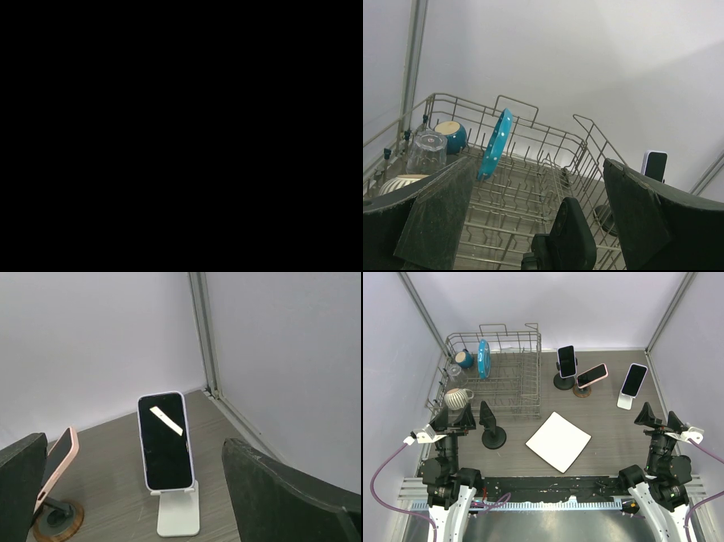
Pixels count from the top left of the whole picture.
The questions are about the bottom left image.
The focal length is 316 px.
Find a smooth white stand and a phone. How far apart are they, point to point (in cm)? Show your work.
Smooth white stand: at (179, 518), depth ≈ 49.2 cm
Phone: at (166, 440), depth ≈ 47.6 cm
Difference in the image plane ≈ 12.5 cm
Depth difference = 49.2 − 47.6 = 1.6 cm
Distance = √(difference in the image plane² + depth difference²) = √(12.5² + 1.6²) = 12.6 cm
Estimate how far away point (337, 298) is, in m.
0.34
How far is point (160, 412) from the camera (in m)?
0.48
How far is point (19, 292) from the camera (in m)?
0.64
